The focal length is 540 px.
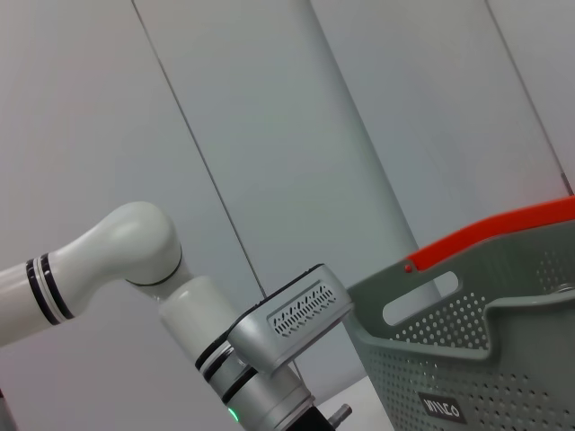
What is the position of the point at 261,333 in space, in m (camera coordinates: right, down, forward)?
(-0.023, 0.086, 0.403)

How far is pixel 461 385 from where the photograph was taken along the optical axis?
399mm

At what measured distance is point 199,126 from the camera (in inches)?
34.90

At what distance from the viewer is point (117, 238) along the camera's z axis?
1.510 feet

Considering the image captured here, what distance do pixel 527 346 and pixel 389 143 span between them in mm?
629

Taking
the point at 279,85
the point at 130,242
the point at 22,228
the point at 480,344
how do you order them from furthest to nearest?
the point at 279,85 > the point at 22,228 > the point at 480,344 > the point at 130,242

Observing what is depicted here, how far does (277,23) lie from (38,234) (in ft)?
1.698

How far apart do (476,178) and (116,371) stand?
0.592 metres

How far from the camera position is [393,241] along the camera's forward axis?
972 mm

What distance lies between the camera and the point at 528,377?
13.18 inches

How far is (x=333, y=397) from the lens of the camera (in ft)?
2.915

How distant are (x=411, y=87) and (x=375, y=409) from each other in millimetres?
471

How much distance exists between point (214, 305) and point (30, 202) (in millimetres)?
469

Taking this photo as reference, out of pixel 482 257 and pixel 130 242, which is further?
pixel 482 257

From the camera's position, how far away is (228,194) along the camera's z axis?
89.0cm

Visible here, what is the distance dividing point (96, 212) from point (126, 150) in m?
0.106

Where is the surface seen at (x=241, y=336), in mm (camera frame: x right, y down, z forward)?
(-39, 89, 406)

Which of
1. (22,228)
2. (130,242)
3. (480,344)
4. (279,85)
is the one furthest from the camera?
(279,85)

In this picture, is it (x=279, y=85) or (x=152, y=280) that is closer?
(x=152, y=280)

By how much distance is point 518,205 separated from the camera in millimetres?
711

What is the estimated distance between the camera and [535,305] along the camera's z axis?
302mm

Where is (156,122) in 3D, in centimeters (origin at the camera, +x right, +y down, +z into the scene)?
(-21.6, -15.1, 86.4)

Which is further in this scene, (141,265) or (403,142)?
(403,142)
